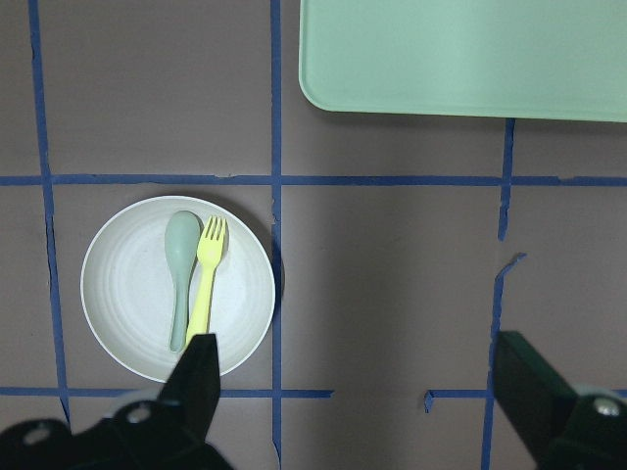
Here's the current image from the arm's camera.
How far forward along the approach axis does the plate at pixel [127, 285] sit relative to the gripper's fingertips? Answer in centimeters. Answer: To be level with the plate at pixel [127, 285], the gripper must still advance 31.5 cm.
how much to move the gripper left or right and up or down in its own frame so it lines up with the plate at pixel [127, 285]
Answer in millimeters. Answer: The sideways and vertical offset from the gripper's axis to the plate at pixel [127, 285] is 226 mm left and 84 mm down.
